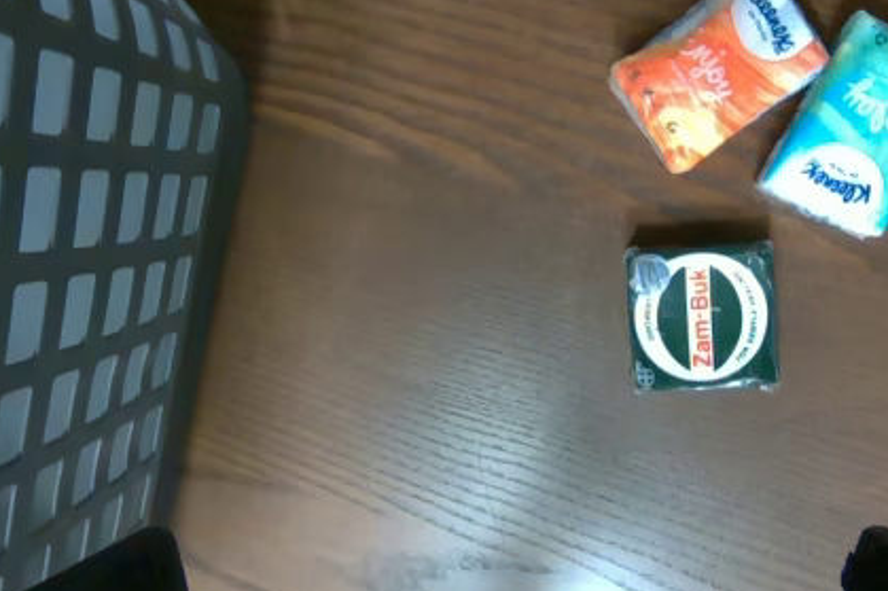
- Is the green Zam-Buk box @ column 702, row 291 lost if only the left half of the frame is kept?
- yes
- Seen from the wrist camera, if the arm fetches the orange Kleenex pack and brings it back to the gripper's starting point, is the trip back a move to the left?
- yes
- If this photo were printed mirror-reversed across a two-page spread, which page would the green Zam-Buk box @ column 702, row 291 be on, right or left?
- left
